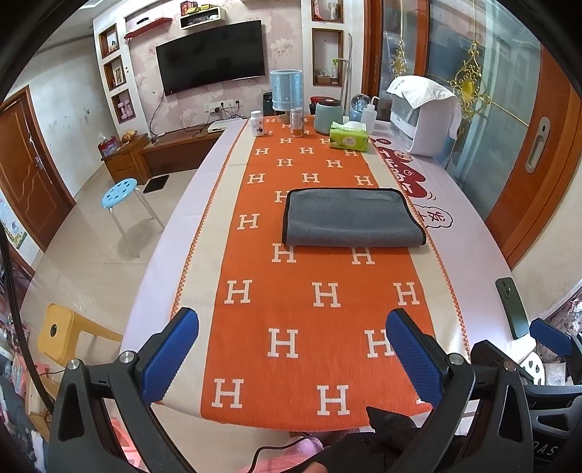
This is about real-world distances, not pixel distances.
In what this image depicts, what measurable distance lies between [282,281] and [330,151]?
519 mm

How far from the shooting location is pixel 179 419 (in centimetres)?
68.9

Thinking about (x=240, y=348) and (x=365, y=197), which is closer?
(x=240, y=348)

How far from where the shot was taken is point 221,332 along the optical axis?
1.069ft

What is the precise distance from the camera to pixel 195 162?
6.776 ft

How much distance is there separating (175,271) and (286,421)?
33.9 cm

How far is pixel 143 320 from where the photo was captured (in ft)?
1.094

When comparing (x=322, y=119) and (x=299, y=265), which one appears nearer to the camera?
(x=299, y=265)

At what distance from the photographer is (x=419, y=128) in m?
0.603

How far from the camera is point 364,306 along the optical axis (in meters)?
0.347

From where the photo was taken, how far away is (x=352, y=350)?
0.301 meters

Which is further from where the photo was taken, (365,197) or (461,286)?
(365,197)

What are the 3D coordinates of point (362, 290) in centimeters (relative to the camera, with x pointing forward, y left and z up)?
(36.7, -12.5, -7.6)

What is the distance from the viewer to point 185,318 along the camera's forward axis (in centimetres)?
9.4

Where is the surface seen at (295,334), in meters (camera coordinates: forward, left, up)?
(0.323, -0.010, -0.134)

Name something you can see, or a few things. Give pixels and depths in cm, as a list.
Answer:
- folded grey towel (351, 218): 46.3 cm
- orange runner (309, 317): 34.1 cm

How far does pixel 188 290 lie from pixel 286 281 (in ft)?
0.598

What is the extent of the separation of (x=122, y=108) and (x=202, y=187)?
2510 mm
